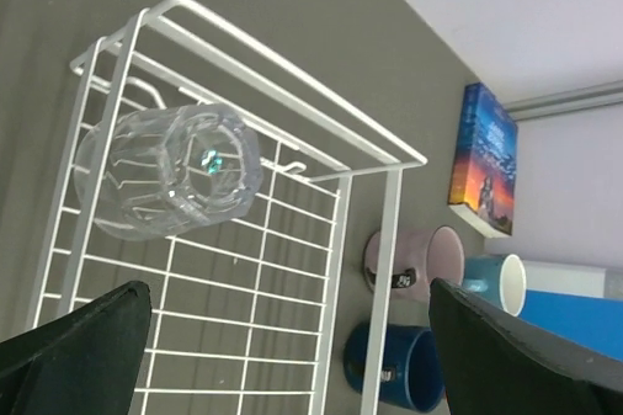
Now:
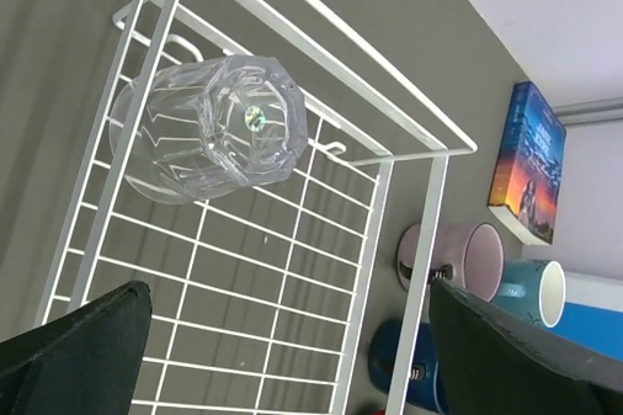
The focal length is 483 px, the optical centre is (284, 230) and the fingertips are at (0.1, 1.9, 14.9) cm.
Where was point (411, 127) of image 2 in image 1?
[365, 146]
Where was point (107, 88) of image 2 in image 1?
[70, 134]
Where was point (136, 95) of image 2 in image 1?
[98, 142]
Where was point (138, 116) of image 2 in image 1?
[101, 169]
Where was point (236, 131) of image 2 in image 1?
[197, 167]
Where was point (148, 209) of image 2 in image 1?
[118, 248]
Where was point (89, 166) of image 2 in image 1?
[58, 213]
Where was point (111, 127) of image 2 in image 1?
[76, 173]
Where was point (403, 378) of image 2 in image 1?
[374, 380]
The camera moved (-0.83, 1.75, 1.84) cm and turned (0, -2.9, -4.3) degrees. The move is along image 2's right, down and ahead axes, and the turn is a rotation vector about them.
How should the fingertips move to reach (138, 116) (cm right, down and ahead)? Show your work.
Same point in image 1: (101, 169)
Lens distortion: small
Corrected for the turn = (101, 169) rotated by (0, 2.9, 4.3) degrees = (133, 158)
Parallax in y = 158 - 116 = 42 px
Pixels from centre = 158 - 230 = -72 px
Depth = (focal length * move down - pixels from centre * move ahead) / parallax = (483 * 1.75 - (-72) * 1.84) / 42 = (845.25 - (-132.48)) / 42 = 977.73 / 42 = 23.3 cm
Right of the camera = (x - centre x) * depth / focal length = (138 - 284) * 23.3 / 483 = -7.0 cm
Down from the camera = (y - centre y) * depth / focal length = (116 - 230) * 23.3 / 483 = -5.5 cm
Offset = (right, down, depth) - fingertips = (-7.0, -5.5, 23.3) - (0.1, 1.9, 14.9) = (-7.1, -7.4, 8.4) cm
Between the fingers? no
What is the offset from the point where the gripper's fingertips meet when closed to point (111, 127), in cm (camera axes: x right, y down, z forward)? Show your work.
Same point in image 1: (76, 173)
Lens distortion: small
Corrected for the turn = (76, 173) rotated by (0, 2.9, 4.3) degrees = (109, 160)
Parallax in y = 160 - 127 = 33 px
Pixels from centre = 160 - 230 = -70 px
Depth = (focal length * move down - pixels from centre * move ahead) / parallax = (483 * 1.75 - (-70) * 1.84) / 33 = (845.25 - (-128.8)) / 33 = 974.05 / 33 = 29.5 cm
Right of the camera = (x - centre x) * depth / focal length = (111 - 284) * 29.5 / 483 = -10.6 cm
Down from the camera = (y - centre y) * depth / focal length = (127 - 230) * 29.5 / 483 = -6.3 cm
Offset = (right, down, depth) - fingertips = (-10.6, -6.3, 29.5) - (0.1, 1.9, 14.9) = (-10.7, -8.2, 14.6) cm
Between the fingers? no
